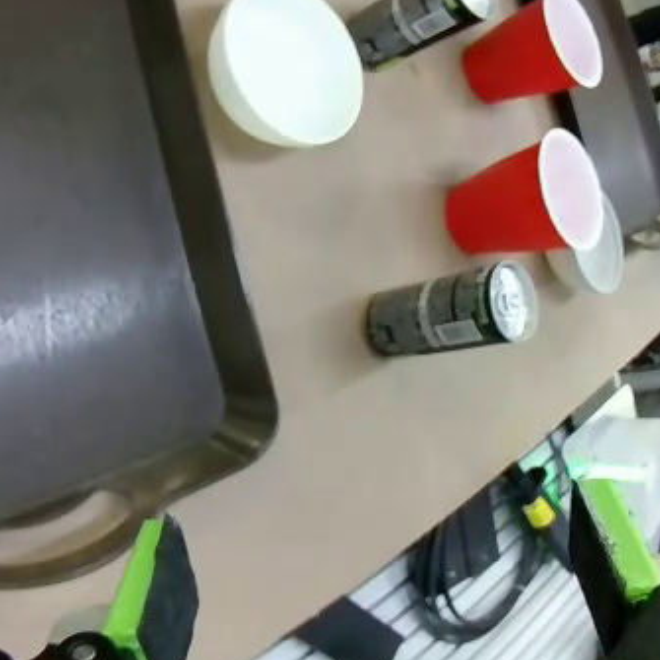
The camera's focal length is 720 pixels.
Operator: Camera-to-red cup at (544, 52) range?
Robot: Around 59.5 cm
Operator: Does the width of the red cup at (544, 52) exceed 5 cm? (Y/N)
Robot: Y
